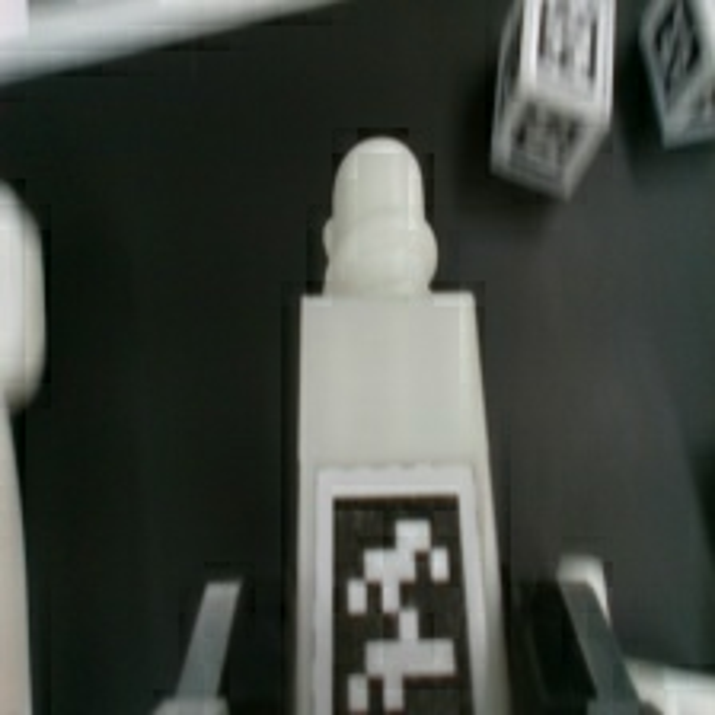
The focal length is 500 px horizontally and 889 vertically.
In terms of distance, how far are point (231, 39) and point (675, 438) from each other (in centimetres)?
18.2

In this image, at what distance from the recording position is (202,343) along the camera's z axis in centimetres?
17.2

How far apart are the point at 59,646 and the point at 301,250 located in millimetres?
103

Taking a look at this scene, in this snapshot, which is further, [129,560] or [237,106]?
[237,106]

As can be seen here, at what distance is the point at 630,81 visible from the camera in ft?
0.666

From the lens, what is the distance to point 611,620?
0.168m

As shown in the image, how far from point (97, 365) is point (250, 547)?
0.202 ft

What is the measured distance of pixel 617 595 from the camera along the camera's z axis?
0.170 metres

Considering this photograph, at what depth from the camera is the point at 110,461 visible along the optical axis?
6.43 inches

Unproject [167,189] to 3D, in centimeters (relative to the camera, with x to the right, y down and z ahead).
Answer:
(-6.9, -3.2, 18.0)

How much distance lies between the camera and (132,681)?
154 mm

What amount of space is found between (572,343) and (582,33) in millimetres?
60

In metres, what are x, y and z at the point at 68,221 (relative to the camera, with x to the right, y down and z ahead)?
(-0.102, -0.025, 0.175)

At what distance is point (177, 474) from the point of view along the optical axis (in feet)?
0.538

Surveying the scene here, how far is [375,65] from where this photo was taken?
0.195 m

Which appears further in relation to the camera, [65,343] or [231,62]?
[231,62]

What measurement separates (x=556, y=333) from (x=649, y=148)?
0.061 meters

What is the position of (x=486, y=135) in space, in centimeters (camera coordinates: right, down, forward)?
(4.8, -4.7, 19.3)

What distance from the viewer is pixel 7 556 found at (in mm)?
149

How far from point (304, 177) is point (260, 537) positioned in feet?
0.243
